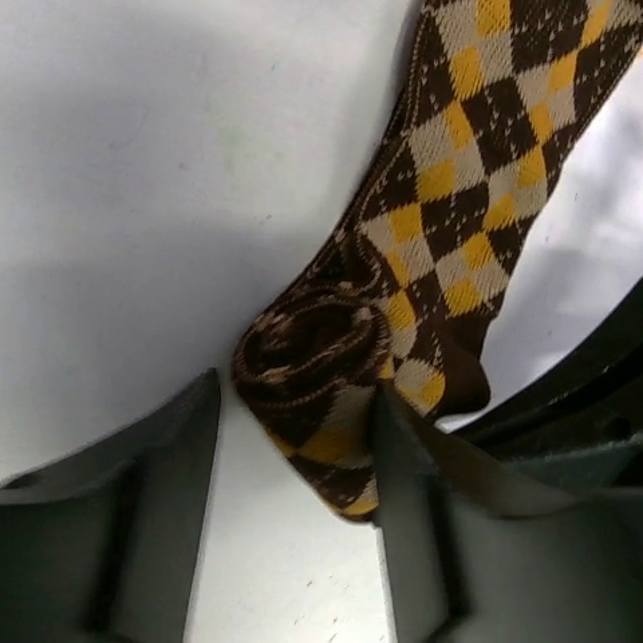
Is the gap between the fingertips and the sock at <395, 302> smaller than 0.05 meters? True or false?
true
